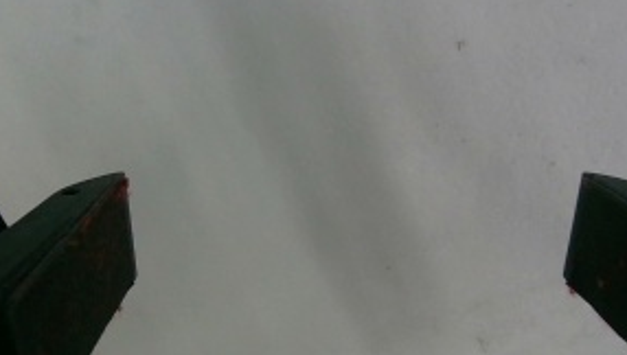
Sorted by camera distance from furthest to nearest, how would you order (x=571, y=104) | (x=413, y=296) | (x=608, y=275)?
(x=413, y=296) > (x=571, y=104) > (x=608, y=275)

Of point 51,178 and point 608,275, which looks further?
point 51,178

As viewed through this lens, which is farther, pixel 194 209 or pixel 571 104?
pixel 194 209

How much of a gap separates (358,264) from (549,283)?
0.064 metres

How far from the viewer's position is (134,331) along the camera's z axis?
207 millimetres

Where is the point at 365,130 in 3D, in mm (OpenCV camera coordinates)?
(17, -16, 160)

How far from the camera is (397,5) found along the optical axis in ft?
0.479

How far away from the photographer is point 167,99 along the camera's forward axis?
6.75 inches

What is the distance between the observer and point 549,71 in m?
0.143

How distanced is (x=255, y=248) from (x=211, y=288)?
0.027 m

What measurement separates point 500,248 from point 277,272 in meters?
0.081

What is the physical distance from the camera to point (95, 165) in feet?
0.611

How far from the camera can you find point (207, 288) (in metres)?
0.192

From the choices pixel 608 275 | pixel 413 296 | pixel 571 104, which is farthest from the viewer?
pixel 413 296

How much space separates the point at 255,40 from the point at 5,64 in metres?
0.101

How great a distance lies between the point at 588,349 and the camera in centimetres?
16.7

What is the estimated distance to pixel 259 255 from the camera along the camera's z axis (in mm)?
182

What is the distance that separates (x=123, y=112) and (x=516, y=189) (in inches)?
5.56

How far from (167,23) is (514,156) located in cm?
12.4

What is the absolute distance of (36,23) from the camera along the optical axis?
0.563 ft

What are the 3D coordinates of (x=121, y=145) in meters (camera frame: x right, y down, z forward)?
(-0.074, -0.012, 0.181)

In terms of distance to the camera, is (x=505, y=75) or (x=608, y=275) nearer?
(x=608, y=275)

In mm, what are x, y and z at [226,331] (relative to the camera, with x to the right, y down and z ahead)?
(-36, 63, 197)
